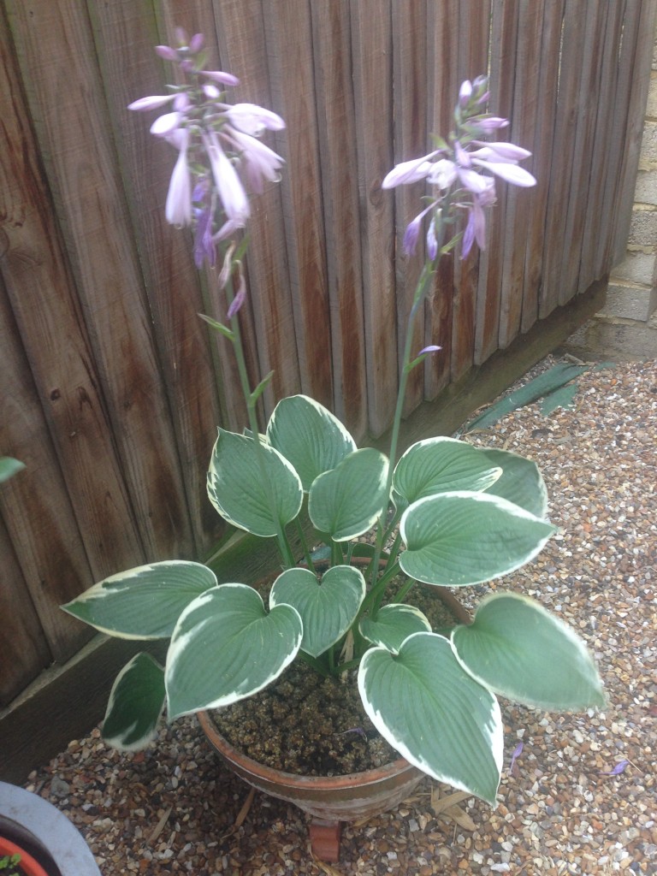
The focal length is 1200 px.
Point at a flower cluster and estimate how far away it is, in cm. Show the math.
Location: (210, 149)
Edges: (180, 28), (214, 263)
Span in pixels = sqrt((214 - 180)^2 + (263 - 28)^2) = 237 px
Physical span ≈ 20.8 cm
Depth = focal length * physical span / span in pixels = 1200 * 20.8 / 237 = 105.3 cm
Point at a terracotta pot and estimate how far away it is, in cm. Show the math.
Location: (329, 790)
Edges: (263, 792), (469, 621)
Span in pixels = sqrt((469 - 263)^2 + (792 - 621)^2) = 268 px
Physical span ≈ 29.8 cm
Depth = focal length * physical span / span in pixels = 1200 * 29.8 / 268 = 133.4 cm
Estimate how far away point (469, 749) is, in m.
1.233
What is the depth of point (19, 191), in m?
1.239
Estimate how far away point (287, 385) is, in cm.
168.2
